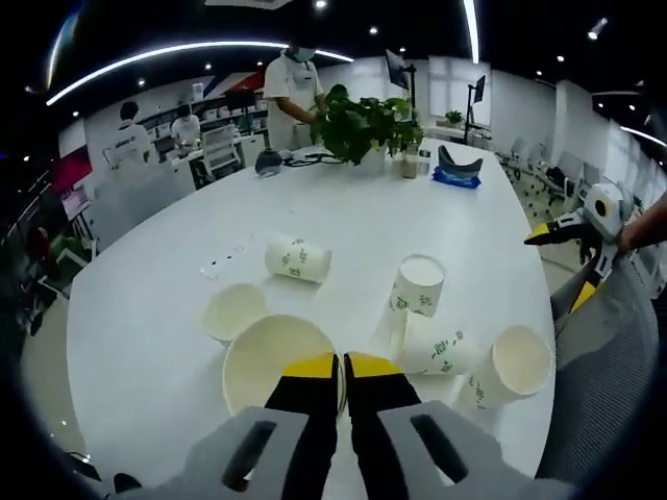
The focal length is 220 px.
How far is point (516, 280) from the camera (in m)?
0.306
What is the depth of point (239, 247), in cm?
43.6
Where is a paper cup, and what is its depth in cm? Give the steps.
Pixel: (290, 257)
Edge pixels: (265, 252), (330, 265)
Span in pixels = √((330 − 265)² + (265 − 252)²) = 66 px
Physical span ≈ 9.9 cm
Depth = focal length × physical span ÷ span in pixels = 220 × 9.9 ÷ 66 = 33.0 cm
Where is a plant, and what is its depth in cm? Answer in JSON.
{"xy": [350, 127], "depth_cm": 60.4}
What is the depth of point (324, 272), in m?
0.335
